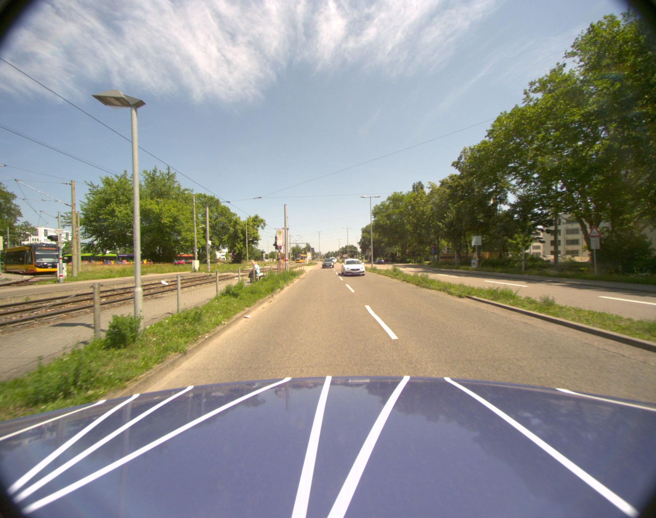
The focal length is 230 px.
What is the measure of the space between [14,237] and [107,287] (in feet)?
202

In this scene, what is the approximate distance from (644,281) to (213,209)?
70183 mm

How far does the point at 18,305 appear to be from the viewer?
848cm

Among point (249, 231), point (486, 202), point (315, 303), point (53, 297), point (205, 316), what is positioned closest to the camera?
point (205, 316)

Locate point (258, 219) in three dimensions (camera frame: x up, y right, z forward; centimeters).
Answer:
(1148, -1935, 6245)

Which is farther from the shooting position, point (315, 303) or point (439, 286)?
point (439, 286)

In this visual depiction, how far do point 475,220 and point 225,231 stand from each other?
63865 millimetres

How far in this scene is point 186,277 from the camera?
18757 mm

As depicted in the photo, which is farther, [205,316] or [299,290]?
[299,290]

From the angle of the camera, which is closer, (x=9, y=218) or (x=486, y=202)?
(x=486, y=202)

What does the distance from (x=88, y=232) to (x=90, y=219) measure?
8.99ft

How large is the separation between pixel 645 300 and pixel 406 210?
169ft

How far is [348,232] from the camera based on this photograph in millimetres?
55333

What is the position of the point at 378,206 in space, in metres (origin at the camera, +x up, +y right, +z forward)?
(15.82, 14.30, 66.35)

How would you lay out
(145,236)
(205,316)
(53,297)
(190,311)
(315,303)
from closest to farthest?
1. (205,316)
2. (190,311)
3. (315,303)
4. (53,297)
5. (145,236)

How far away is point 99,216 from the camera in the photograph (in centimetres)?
4396

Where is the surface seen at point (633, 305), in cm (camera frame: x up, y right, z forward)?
(-134, 935, 709)

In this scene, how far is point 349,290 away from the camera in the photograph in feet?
36.2

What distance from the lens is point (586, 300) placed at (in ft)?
26.3

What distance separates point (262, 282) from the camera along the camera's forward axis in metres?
11.9

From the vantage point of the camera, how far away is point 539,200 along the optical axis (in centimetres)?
2109

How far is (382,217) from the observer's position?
196 feet

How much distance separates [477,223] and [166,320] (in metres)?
36.9
